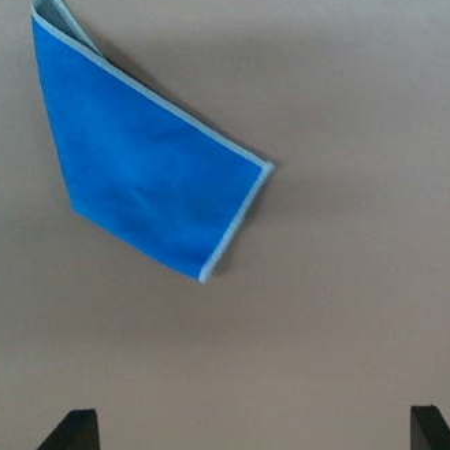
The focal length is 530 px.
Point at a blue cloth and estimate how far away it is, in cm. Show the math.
Location: (149, 173)
Edge pixels: (40, 78), (232, 236)
Size in the image = sqrt((232 - 40)**2 + (236 - 78)**2) = 249 px
Actual size ~ 19.5 cm
Depth = focal length * actual size / size in the image = 530 * 19.5 / 249 = 41.5 cm
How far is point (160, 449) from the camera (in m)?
0.56
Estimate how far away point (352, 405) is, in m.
0.52
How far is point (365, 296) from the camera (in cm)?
47.2
